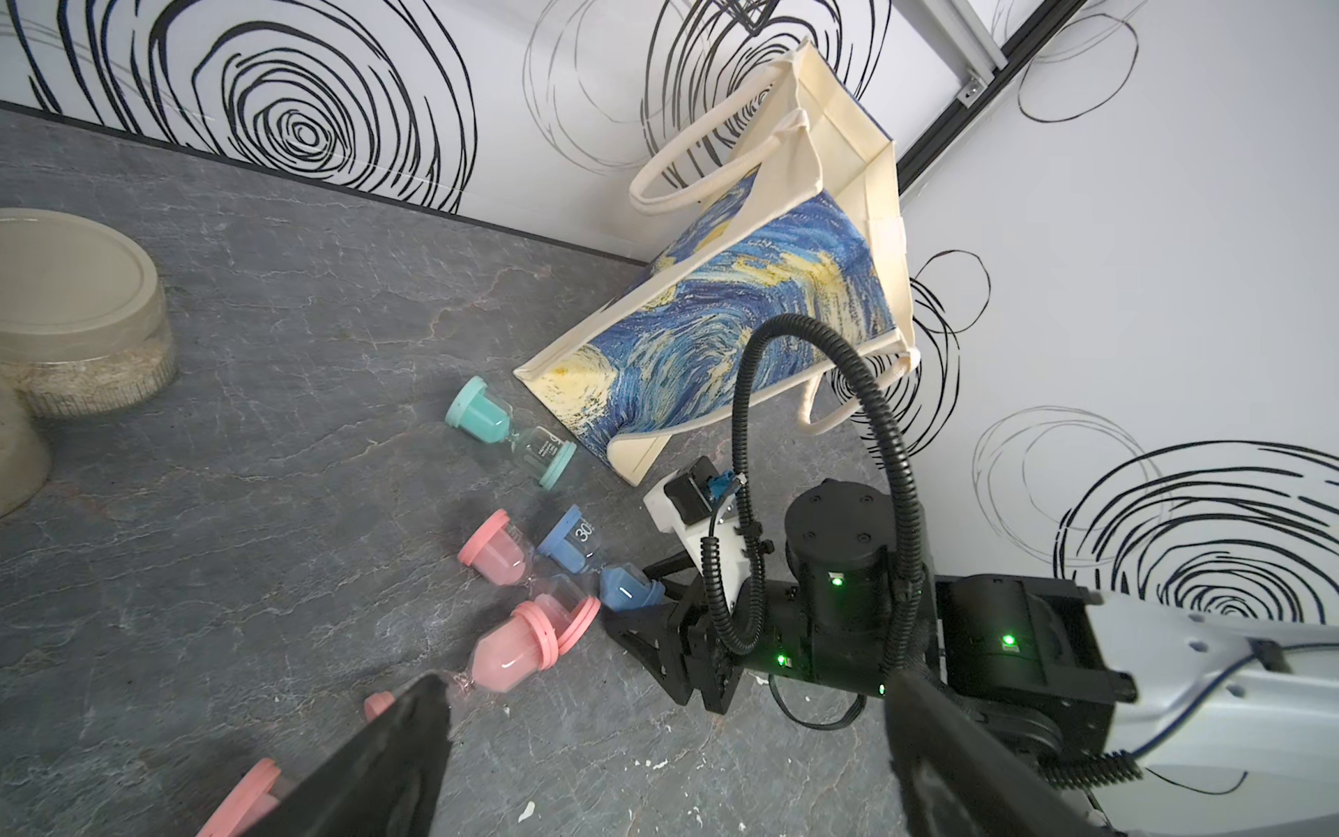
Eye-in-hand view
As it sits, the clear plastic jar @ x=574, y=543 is 4.2 cm tall.
